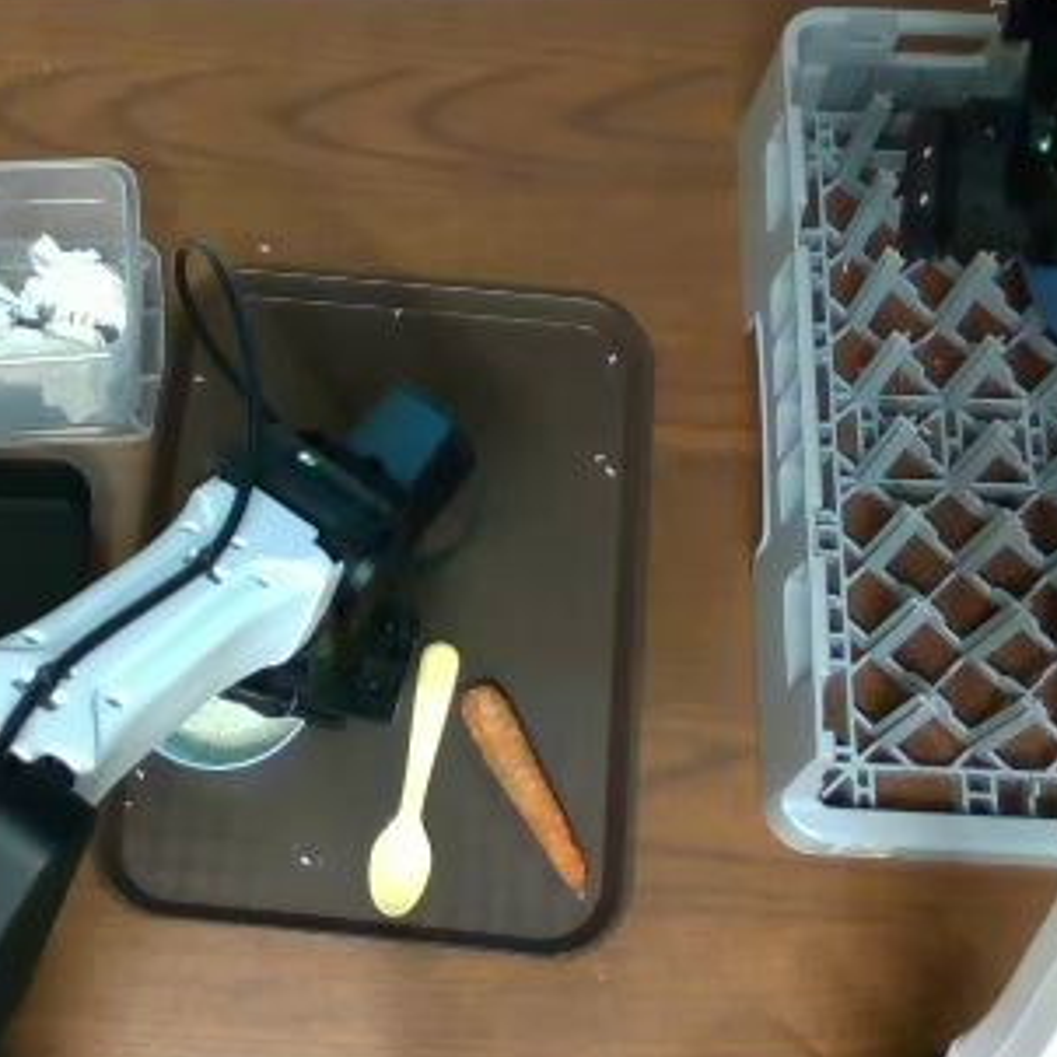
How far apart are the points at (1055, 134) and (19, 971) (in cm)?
51.8
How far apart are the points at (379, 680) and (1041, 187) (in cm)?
36.9
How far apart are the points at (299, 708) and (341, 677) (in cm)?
4.0
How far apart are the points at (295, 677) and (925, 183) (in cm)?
36.5
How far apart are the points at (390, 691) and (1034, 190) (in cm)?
36.5
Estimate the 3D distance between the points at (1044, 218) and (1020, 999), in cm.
32.5
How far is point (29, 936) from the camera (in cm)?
47.3
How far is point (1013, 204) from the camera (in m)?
0.698
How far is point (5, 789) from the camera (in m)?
0.453
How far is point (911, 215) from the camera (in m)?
0.726
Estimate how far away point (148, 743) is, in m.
0.544
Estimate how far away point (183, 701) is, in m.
0.549
